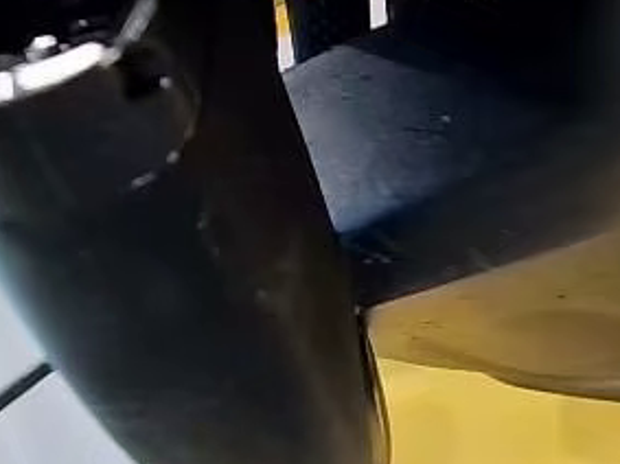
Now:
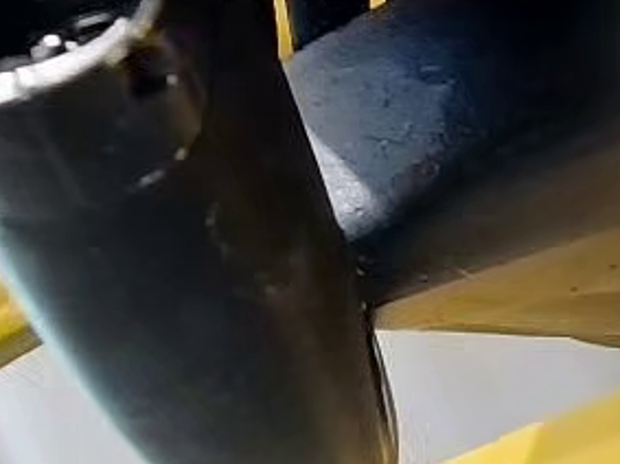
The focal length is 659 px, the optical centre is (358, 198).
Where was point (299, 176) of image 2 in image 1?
on the gripper
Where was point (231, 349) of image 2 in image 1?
on the gripper
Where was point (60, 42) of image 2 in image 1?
on the gripper
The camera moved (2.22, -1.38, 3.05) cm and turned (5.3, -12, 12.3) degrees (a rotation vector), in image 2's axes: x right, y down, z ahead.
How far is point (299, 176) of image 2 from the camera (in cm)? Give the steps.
In image 1: it moves with the camera, so can't triangulate
Depth by eye ≈ 6.3 cm
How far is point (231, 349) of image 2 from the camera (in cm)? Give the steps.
In image 1: it moves with the camera, so can't triangulate
Depth by eye ≈ 6.5 cm
